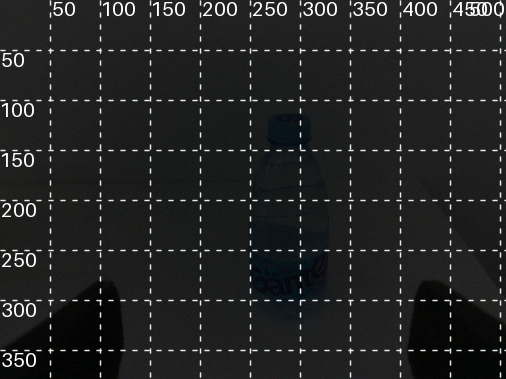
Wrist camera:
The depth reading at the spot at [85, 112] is 61.5 cm.
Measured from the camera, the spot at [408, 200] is 60.5 cm away.
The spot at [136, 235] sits 52.3 cm from the camera.
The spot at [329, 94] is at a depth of 61.0 cm.
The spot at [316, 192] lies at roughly 36.2 cm from the camera.
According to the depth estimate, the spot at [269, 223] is 35.9 cm from the camera.
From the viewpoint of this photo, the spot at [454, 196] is 67.3 cm away.
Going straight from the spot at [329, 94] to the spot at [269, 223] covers 30.3 cm.
